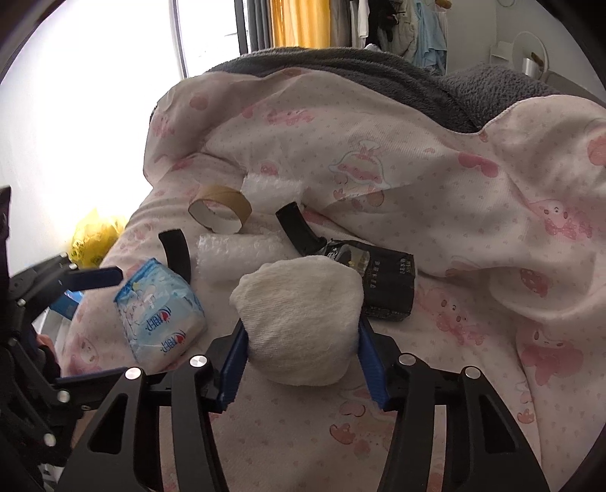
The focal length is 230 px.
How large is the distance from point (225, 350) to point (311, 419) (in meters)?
0.06

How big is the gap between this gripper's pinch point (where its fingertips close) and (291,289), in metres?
0.03

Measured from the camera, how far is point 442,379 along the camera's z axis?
6.6 cm

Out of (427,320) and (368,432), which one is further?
(427,320)

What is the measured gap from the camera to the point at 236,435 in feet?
0.30

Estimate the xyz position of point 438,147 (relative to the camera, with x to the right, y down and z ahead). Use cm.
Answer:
(10.6, -8.5, 14.5)

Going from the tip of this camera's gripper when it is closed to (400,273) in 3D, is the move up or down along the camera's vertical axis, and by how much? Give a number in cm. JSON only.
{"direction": "up", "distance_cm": 2.4}

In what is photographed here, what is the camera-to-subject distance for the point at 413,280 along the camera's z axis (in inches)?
5.89

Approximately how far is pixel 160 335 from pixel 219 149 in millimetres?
260

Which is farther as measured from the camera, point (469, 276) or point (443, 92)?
point (443, 92)

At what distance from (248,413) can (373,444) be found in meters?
0.07

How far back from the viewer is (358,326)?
105mm

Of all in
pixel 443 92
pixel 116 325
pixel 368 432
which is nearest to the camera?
pixel 368 432

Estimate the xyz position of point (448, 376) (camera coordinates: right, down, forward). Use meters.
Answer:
(0.055, 0.046, 0.067)

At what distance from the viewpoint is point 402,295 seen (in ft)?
0.47

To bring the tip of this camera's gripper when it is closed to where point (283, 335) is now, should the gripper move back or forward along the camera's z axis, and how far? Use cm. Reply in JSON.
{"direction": "back", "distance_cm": 3.6}

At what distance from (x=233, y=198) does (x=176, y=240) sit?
0.06m

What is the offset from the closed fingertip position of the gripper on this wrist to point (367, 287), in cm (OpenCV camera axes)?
(4.2, -1.5, 2.0)

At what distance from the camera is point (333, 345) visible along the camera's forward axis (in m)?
0.10

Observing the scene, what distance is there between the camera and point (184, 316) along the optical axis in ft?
0.41

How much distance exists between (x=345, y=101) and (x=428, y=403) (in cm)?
29.0

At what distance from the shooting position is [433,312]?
14.8 cm

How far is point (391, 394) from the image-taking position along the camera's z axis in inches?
2.43

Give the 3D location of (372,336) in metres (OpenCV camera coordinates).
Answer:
(0.030, 0.035, 0.094)

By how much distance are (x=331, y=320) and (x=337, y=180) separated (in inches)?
5.29

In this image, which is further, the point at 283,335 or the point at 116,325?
the point at 116,325

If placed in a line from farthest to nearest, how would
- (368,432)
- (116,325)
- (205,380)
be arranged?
(116,325) → (368,432) → (205,380)
